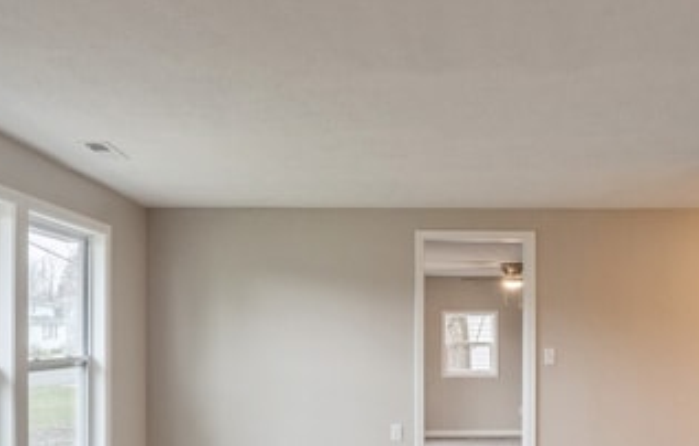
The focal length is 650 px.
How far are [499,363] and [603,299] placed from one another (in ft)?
14.5

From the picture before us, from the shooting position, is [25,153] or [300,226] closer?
[25,153]

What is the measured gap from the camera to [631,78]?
7.82 feet

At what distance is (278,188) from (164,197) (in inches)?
35.6

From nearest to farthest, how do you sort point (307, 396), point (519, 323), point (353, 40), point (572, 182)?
point (353, 40) < point (572, 182) < point (307, 396) < point (519, 323)

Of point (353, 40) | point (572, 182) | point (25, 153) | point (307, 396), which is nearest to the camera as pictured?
point (353, 40)

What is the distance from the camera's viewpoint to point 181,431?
4844 millimetres

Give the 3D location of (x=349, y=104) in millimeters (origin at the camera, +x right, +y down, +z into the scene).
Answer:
(8, -462, 2716)

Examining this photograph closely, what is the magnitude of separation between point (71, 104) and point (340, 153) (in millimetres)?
1273

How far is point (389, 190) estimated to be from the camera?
4.40 metres

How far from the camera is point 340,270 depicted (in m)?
4.95

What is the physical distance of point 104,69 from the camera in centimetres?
242

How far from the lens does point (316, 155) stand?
11.5ft

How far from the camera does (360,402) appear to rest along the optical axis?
189 inches

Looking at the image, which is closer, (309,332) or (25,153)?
(25,153)

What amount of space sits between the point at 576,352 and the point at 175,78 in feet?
11.8

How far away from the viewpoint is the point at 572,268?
4.88 meters

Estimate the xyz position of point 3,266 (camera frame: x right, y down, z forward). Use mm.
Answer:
(-1644, 223, 3223)

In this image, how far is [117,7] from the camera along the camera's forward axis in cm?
196

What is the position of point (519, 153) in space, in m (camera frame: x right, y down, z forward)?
(0.89, -0.35, 3.39)

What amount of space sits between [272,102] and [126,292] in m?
2.51

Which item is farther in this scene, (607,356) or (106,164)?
(607,356)

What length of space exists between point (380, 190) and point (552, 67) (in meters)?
2.19
